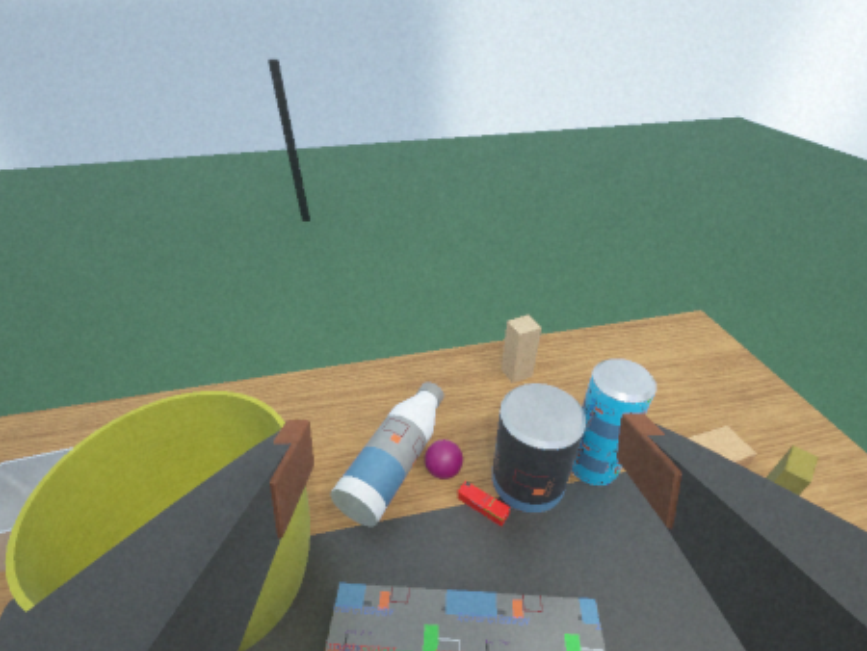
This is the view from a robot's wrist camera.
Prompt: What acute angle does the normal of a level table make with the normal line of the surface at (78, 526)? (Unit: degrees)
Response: 86

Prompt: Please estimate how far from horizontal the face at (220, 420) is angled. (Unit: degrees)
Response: 88

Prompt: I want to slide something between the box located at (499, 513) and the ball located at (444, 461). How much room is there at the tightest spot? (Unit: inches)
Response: 0.4

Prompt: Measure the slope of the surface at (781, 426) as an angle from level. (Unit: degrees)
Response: 0

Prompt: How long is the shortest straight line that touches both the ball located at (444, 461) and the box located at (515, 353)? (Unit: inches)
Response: 5.3

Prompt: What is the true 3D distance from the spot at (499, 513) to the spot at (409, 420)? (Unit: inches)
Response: 4.9

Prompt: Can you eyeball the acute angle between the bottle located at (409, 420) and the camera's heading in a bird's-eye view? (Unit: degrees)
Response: 27

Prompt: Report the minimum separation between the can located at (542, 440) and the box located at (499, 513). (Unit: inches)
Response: 0.3

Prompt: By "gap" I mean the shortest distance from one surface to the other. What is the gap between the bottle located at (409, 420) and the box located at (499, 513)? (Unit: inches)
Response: 2.0

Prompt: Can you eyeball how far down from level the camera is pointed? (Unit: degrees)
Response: 38

